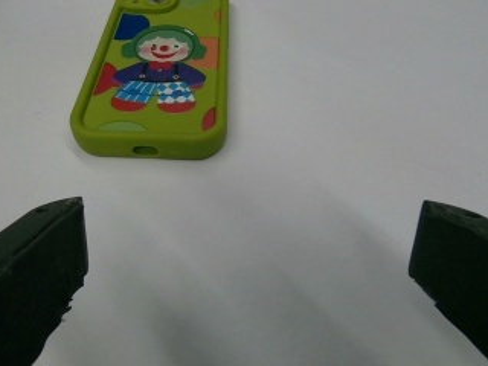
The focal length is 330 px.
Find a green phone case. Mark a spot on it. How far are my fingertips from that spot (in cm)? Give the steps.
Where the fingertips would meet: at (241, 202), depth ≈ 11.2 cm
Green phone case: at (148, 113), depth ≈ 16.2 cm
Forward = object depth − fingertip depth = 16.2 − 11.2 = 5.0 cm
Right of the fingertips ≈ -4.1 cm
Down from the fingertips ≈ -4.0 cm
Total distance = √(forward² + right² + down²) = √(5.0² + (-4.1)² + (-4.0)²) = 7.6 cm
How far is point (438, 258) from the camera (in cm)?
8.0
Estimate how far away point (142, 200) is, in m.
0.15
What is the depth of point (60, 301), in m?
0.07
